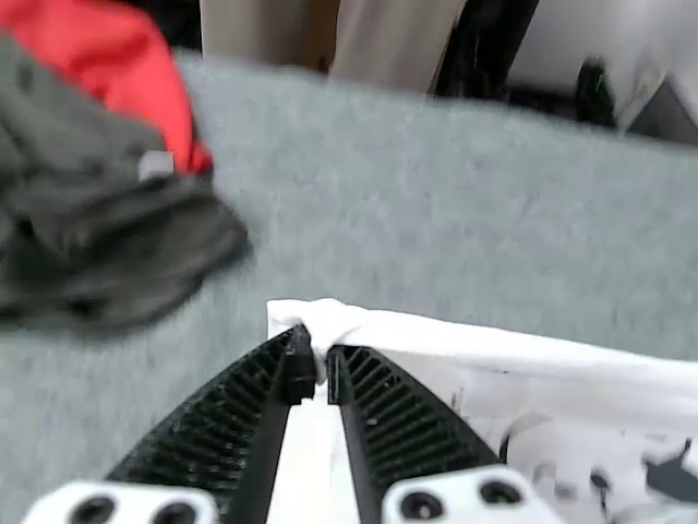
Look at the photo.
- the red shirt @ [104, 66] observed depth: 13.9 in
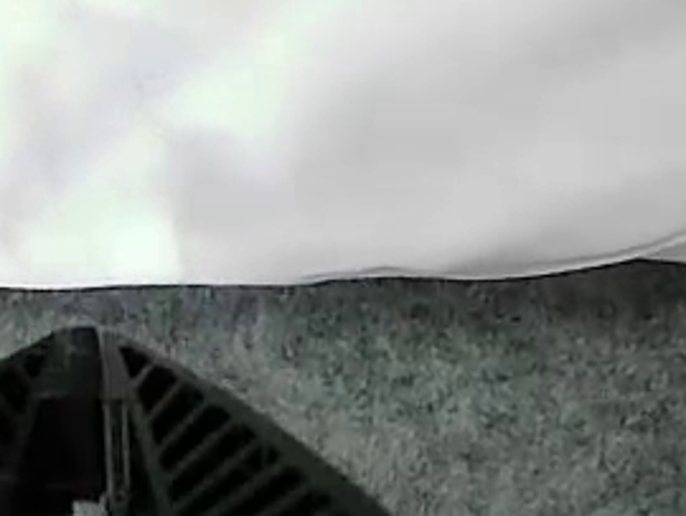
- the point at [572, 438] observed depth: 8.5 in
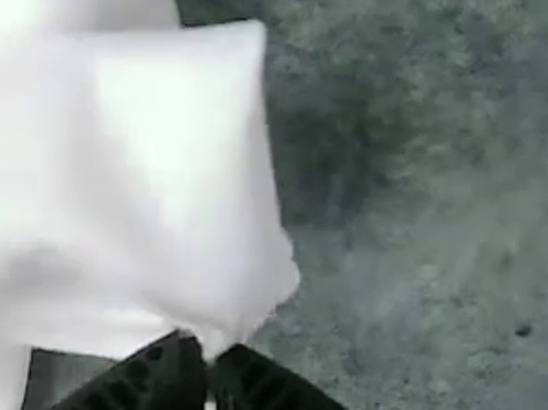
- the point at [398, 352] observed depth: 6.5 in
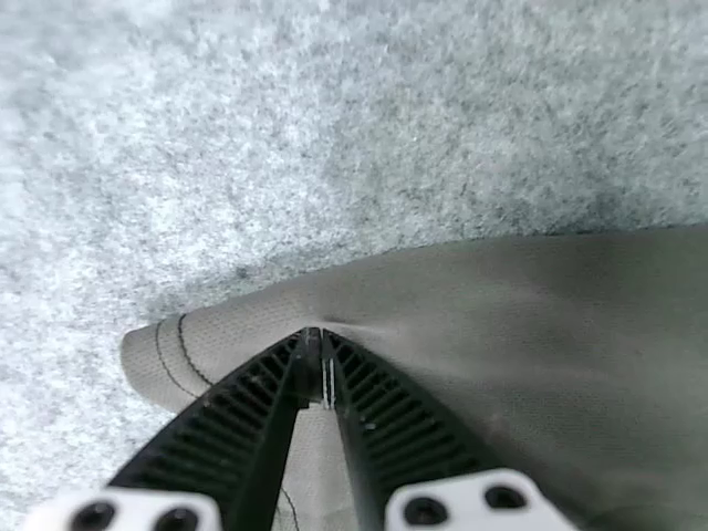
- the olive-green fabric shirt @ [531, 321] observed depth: 5.4 in
